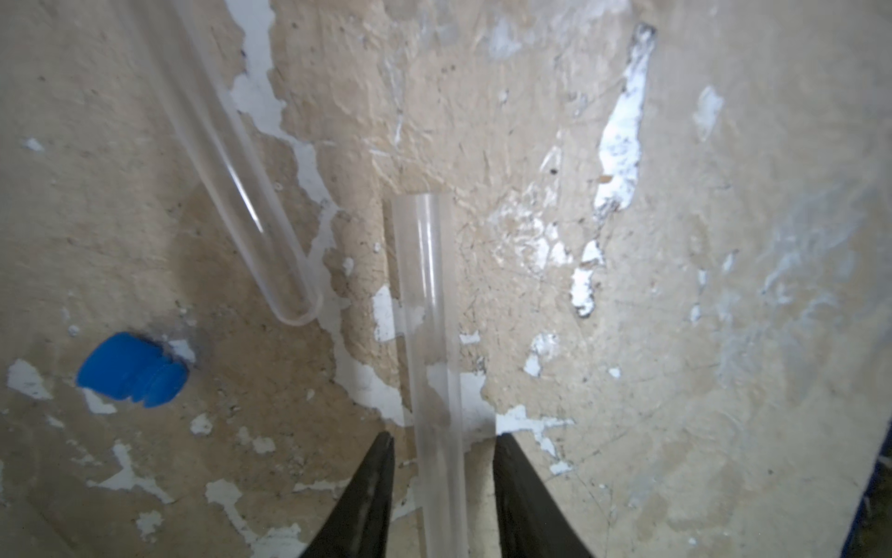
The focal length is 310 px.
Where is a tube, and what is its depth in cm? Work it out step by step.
Pixel: (184, 76)
Endpoints: (196, 168), (250, 142)
Size in the image = √((250 − 196)² + (168 − 142)²) = 60 px
Physical size ≈ 1.7 cm
Distance = focal length × physical size / size in the image = 310 × 1.7 / 60 = 8.8 cm
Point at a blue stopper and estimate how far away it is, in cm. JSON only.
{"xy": [128, 368], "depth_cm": 8.9}
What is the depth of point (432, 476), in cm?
10.7
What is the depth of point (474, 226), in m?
0.087
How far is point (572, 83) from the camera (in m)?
0.078
